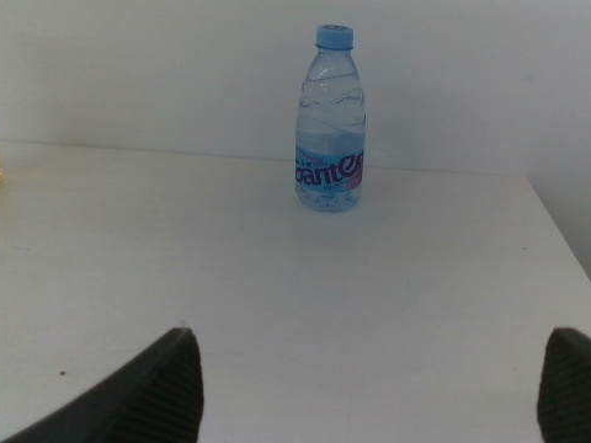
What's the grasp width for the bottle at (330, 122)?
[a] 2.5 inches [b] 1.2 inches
a
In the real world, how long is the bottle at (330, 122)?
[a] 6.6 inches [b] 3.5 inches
a
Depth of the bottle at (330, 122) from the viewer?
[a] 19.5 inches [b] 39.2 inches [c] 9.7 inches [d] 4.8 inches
a
